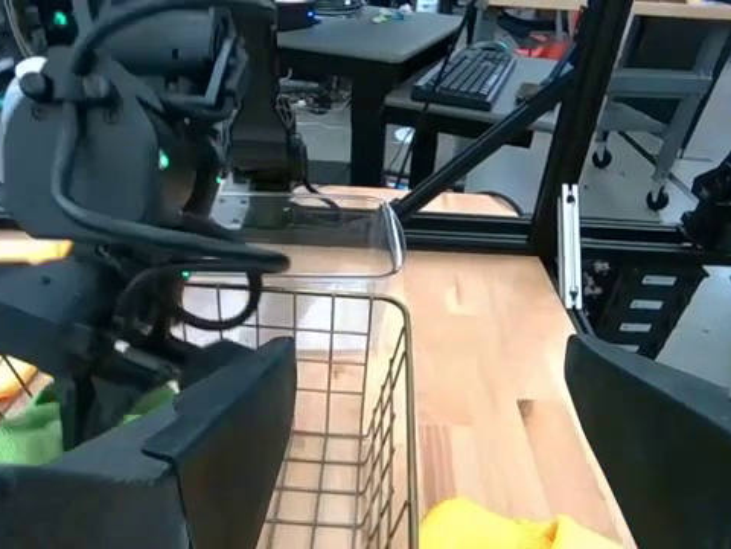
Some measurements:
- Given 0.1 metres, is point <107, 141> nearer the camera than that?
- no
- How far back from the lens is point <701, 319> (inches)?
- about 73.8 inches
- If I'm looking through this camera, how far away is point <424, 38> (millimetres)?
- about 1107 millimetres
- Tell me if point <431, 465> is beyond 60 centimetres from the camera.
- no
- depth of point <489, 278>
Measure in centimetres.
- about 61.1 centimetres
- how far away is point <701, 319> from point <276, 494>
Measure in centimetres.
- about 204.7 centimetres
